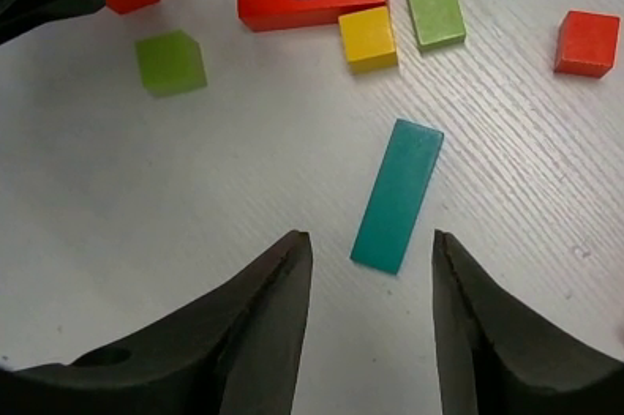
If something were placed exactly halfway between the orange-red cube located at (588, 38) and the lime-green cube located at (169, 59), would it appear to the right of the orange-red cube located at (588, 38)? no
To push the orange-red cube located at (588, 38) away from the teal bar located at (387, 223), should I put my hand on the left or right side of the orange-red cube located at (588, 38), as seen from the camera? left
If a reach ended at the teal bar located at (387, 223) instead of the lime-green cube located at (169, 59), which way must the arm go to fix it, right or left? left
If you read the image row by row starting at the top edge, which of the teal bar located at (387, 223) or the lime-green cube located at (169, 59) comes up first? the lime-green cube
